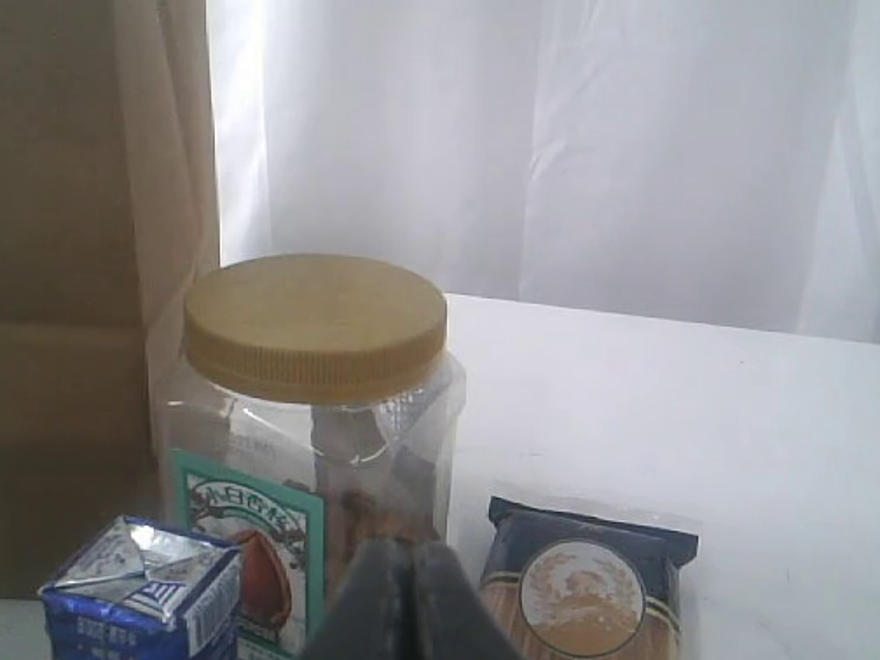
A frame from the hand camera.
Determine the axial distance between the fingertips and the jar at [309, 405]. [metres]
0.155 metres
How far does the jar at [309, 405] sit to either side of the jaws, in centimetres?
left by 2.8 centimetres
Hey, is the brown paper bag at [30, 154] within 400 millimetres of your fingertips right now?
yes
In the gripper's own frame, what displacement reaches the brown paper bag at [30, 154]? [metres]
left by 0.121 metres / up by 0.041 metres / forward by 0.196 metres
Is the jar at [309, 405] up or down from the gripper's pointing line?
down
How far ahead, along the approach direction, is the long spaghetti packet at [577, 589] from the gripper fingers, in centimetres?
21.6 centimetres
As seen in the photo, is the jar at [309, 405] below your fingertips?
no
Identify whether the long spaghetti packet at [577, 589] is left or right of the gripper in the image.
right
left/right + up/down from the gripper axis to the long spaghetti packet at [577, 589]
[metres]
right by 0.078 metres / down by 0.143 metres
